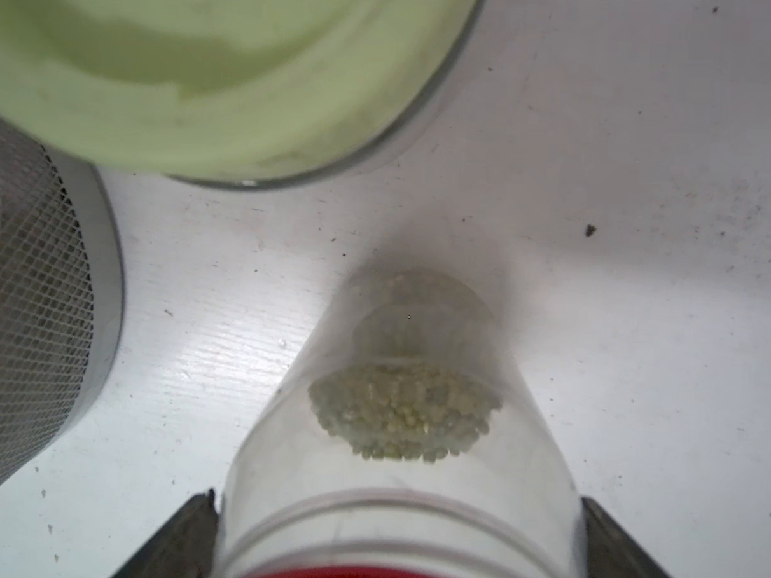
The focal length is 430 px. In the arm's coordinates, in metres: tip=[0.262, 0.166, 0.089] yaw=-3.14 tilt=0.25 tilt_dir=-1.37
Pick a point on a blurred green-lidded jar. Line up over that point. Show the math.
Blurred green-lidded jar: at (168, 30)
Going straight down, the gripper lands at: (401, 363)
Gap right in the picture ≈ -0.029 m
Gap up in the picture ≈ 0.087 m
Picture right, in the arm's axes = (cos(yaw), sin(yaw)) = (cos(-3.14), sin(-3.14)) = (-1.000, -0.002)
Picture up, in the arm's axes = (-sin(yaw), cos(yaw)) = (0.002, -1.000)
Move = gap right * picture right + gap up * picture up = -0.029 * (-1.000, -0.002) + 0.087 * (0.002, -1.000) = (0.029, -0.087) m
New position = tip + move = (0.262, 0.166) + (0.029, -0.087) = (0.291, 0.079) m
Length of the move = sqrt(0.029^2 + (-0.087)^2) = 0.092 m
Lined up before moving (within 0.02 m)? 0.092 >= 0.02, so no
